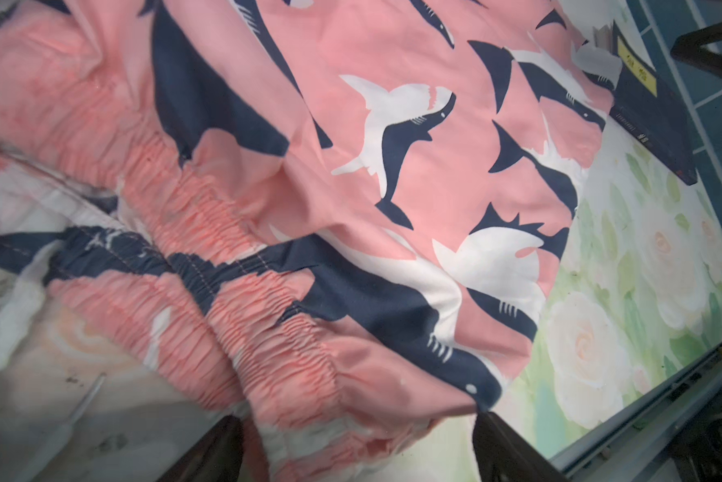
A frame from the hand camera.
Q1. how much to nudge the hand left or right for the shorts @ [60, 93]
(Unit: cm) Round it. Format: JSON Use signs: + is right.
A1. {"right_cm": -9}

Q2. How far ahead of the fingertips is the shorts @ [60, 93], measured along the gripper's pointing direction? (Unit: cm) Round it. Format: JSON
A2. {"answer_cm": 3}

